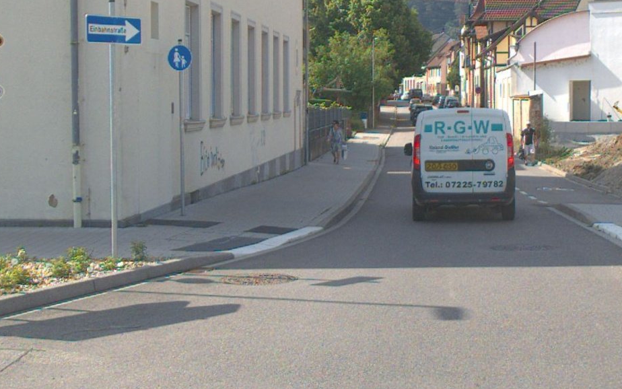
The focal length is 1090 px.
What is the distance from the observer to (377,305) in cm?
932

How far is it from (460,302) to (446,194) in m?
8.49

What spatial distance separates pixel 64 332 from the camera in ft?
27.2

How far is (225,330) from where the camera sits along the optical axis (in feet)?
27.3

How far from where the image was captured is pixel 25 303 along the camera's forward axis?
961 centimetres

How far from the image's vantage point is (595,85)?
56717 millimetres

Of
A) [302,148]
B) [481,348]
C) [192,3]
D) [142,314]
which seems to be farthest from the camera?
[302,148]

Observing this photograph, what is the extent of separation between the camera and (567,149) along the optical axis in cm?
4430

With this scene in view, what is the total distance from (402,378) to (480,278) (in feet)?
13.8

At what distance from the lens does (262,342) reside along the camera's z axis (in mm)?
7808

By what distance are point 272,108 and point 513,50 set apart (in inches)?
1733

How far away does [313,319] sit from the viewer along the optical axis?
346 inches

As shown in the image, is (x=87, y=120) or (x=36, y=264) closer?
(x=36, y=264)

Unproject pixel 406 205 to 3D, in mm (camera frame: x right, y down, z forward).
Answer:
(1963, 210, 22297)

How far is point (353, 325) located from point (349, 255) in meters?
4.85

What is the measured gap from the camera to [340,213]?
18.9m

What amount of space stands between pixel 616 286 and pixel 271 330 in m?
3.65

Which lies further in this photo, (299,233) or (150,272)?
(299,233)

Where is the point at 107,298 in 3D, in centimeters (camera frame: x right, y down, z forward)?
(-184, 90, 994)

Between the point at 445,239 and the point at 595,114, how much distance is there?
145 ft

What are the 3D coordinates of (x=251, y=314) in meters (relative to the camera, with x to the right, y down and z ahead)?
(-0.49, 0.93, 8.92)

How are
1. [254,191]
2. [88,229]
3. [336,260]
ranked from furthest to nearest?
[254,191] → [88,229] → [336,260]
